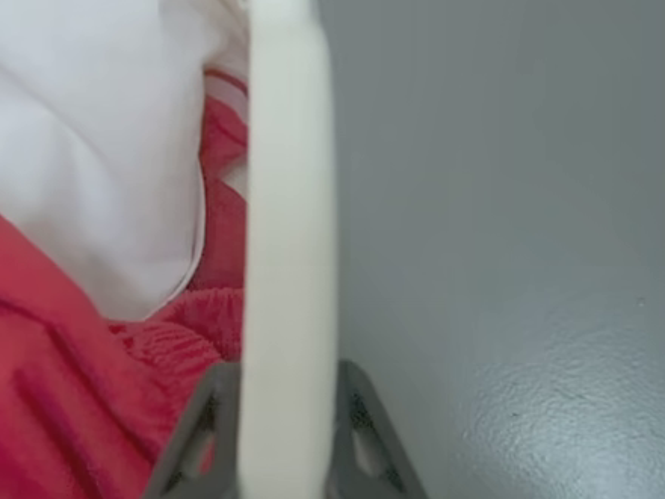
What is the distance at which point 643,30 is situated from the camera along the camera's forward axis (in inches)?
9.05

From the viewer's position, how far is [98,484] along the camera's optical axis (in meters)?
0.15

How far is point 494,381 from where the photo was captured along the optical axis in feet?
0.72

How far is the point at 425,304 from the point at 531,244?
0.04m

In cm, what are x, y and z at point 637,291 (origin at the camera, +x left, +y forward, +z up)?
(-8.7, 22.2, -1.2)

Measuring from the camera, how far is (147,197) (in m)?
0.21

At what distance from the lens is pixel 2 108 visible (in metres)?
0.20

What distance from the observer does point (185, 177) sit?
213mm

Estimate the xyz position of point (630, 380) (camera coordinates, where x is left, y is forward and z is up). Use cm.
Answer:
(-8.6, 21.9, -3.8)

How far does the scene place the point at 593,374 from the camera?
0.22 metres

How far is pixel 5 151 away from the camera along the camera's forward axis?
196mm

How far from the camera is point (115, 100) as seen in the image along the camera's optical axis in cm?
20.1

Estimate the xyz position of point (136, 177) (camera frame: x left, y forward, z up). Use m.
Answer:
(0.055, 0.207, 0.020)
